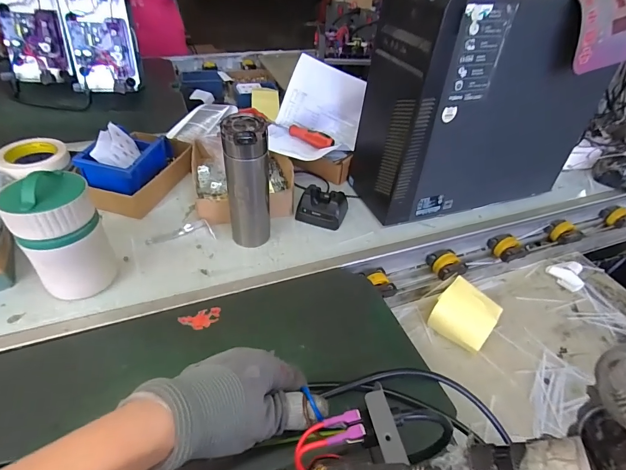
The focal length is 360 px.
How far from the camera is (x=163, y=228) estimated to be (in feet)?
2.082

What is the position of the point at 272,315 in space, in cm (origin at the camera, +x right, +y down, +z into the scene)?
(-5.6, 11.1, 50.0)

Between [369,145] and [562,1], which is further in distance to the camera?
[369,145]

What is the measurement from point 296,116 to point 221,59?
2.696 ft

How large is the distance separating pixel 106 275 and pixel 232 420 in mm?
395

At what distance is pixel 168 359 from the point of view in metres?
0.444

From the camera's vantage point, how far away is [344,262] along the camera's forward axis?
0.603 metres

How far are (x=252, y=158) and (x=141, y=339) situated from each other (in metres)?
0.281

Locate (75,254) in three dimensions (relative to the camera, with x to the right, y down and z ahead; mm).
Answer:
(-300, 25, 456)

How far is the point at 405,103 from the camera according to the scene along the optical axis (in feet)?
1.831

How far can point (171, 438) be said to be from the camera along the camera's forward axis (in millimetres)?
194

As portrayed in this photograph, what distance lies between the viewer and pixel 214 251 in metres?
0.600

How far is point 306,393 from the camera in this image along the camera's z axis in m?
0.265

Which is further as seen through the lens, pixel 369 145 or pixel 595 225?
pixel 595 225

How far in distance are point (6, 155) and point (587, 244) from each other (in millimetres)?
1155

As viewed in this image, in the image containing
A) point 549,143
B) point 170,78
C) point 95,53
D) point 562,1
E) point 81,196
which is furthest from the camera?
point 170,78

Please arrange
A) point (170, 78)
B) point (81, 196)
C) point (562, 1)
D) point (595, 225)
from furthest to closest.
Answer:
point (170, 78)
point (595, 225)
point (562, 1)
point (81, 196)

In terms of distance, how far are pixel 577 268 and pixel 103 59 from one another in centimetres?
122.3

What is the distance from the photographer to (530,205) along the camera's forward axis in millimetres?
754

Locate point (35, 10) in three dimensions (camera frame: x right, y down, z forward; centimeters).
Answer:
(-72.3, -58.5, 94.2)

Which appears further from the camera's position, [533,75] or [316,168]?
[316,168]

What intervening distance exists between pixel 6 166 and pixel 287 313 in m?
0.565

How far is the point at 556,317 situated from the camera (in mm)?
641
